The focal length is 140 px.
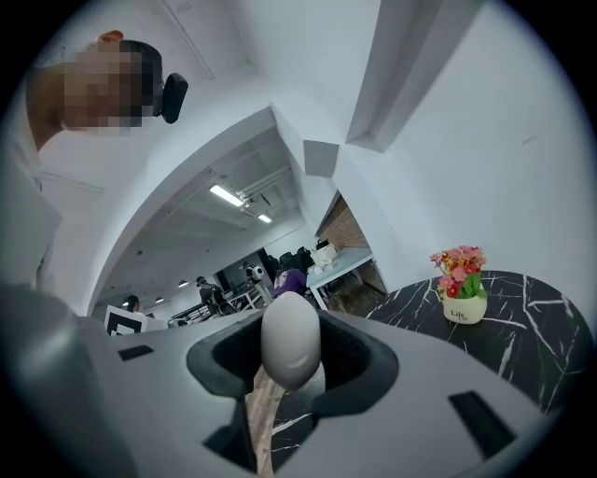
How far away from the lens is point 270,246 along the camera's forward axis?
503.8cm

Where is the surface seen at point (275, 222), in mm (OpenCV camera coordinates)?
(-760, -676, 5040)

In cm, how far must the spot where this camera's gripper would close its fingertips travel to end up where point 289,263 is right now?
256.0

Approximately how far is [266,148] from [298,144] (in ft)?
6.480

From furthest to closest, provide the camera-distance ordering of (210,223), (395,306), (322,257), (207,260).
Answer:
(207,260) > (210,223) > (322,257) > (395,306)

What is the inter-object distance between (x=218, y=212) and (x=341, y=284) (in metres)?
3.788

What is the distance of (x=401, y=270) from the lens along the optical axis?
66.3 centimetres

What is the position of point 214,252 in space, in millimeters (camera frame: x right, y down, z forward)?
(-3041, 415, 4755)

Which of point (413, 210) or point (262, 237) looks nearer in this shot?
point (413, 210)

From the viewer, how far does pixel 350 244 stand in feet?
7.054

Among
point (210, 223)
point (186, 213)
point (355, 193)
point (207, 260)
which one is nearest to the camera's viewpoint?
point (355, 193)

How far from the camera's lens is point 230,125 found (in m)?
0.823

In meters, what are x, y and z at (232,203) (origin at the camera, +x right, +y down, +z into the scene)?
(-1.470, -0.881, 3.022)

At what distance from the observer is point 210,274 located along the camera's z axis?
4.601 metres

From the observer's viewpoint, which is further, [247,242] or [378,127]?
[247,242]

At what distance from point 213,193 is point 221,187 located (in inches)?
29.83

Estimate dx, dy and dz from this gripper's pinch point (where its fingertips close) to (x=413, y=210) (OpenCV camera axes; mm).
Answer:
(595, -208, 472)

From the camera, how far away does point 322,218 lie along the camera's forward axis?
99.08 inches

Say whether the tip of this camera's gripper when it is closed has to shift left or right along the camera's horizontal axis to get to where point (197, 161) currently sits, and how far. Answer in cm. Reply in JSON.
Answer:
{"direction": "left", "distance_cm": 82.3}

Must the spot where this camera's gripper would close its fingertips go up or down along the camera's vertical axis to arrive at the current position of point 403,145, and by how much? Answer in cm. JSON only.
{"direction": "up", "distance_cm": 47.9}

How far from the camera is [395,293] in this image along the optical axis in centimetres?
53.3

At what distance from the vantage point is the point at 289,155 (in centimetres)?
223.1

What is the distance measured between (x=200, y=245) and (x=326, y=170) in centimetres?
549.5

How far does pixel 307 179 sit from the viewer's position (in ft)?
6.705

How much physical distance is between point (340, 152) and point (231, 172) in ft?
8.260

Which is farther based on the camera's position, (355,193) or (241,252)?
(241,252)

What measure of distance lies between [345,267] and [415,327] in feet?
3.532
